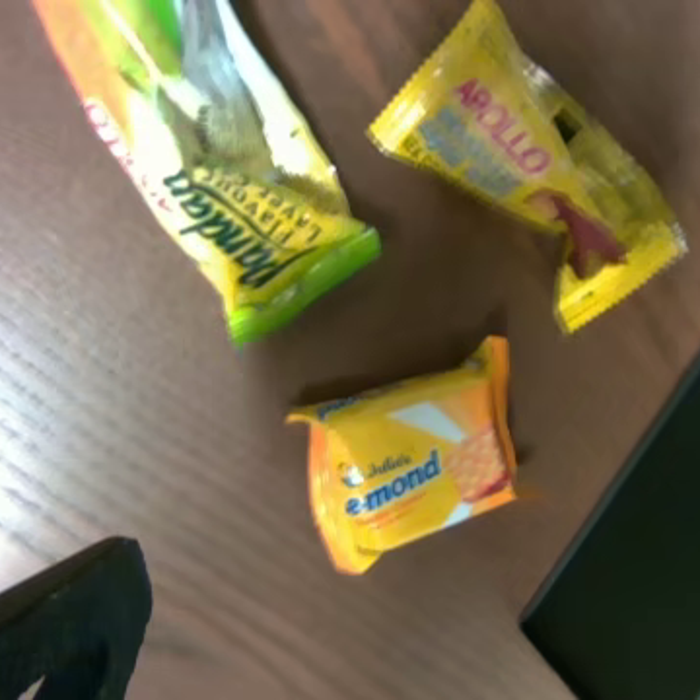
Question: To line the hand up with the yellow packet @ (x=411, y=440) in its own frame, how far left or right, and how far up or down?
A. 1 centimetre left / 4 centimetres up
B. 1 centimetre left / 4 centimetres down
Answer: B

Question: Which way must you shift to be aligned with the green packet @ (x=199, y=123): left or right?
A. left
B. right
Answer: A

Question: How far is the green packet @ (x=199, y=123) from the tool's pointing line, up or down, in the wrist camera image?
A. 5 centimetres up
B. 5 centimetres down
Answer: A

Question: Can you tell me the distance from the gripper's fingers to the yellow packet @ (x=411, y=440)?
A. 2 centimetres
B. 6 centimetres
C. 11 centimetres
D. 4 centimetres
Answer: C

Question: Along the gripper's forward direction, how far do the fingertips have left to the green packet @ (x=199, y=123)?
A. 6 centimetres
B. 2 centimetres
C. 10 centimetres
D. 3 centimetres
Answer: C

